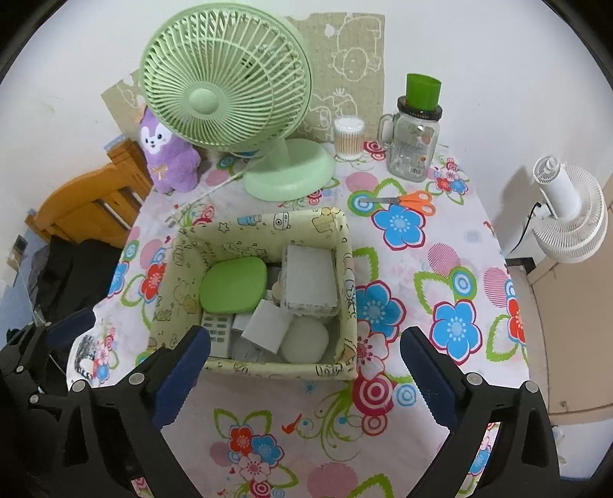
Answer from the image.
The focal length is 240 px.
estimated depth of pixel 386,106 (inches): 15.0
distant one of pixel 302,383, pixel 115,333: pixel 115,333
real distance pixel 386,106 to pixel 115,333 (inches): 26.6
